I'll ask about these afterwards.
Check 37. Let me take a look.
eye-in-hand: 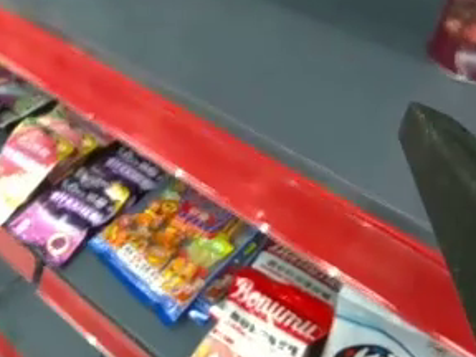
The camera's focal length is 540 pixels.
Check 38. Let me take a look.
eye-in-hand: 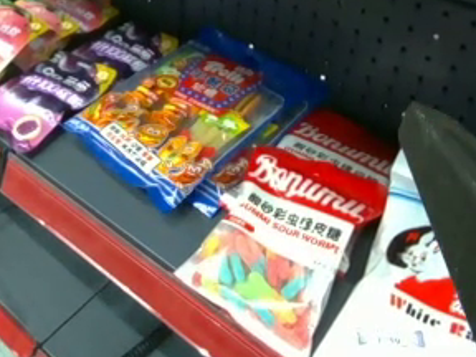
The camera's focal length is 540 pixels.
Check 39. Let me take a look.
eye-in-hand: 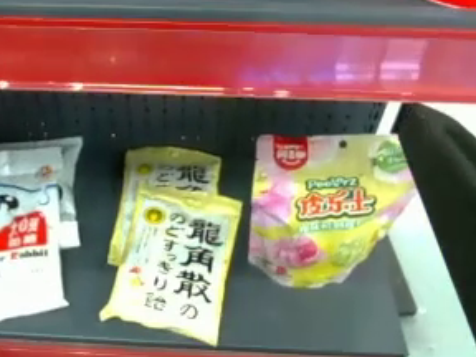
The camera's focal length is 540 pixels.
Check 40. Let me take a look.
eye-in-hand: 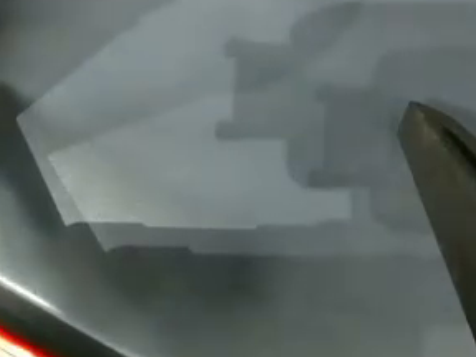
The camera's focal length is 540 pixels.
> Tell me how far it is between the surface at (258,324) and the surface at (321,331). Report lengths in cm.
Roughly 1.4 centimeters.
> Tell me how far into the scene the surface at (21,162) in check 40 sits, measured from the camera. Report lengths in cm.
Roughly 13.0 centimeters.
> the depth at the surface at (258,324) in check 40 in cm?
Roughly 13.4 centimeters.
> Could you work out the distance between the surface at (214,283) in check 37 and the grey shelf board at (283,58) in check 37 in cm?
Roughly 39.7 centimeters.
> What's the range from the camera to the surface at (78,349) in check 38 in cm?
Roughly 83.4 centimeters.
